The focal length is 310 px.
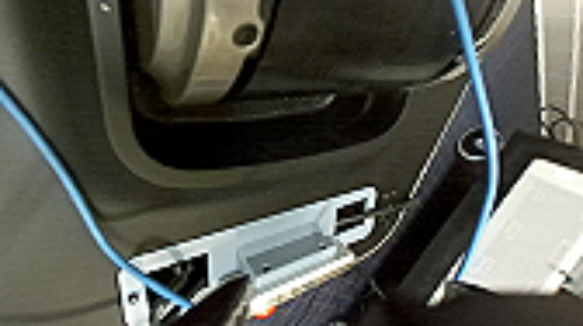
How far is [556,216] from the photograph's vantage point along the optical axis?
77.9 centimetres

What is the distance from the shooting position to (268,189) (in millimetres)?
213

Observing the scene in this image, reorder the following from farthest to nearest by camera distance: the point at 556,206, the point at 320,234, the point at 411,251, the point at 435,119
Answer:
the point at 411,251 → the point at 556,206 → the point at 435,119 → the point at 320,234

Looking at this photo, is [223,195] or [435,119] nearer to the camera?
[223,195]

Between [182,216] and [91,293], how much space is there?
0.203 feet

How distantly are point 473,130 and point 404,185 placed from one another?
0.906m

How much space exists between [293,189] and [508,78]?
1.218 m

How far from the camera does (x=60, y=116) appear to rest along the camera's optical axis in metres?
0.133

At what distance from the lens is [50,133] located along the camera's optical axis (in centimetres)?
13.4

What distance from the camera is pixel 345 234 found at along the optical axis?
0.917 feet

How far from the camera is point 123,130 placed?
130 mm

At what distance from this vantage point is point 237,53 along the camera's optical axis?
9.6 cm

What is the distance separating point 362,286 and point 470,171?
553mm

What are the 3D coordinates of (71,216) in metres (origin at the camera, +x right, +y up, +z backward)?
(-0.106, -0.022, -0.151)

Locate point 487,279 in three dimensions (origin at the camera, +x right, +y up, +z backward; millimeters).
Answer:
(518, -278, -802)

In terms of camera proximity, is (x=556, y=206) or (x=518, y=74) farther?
(x=518, y=74)

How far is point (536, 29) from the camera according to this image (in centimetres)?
108.6
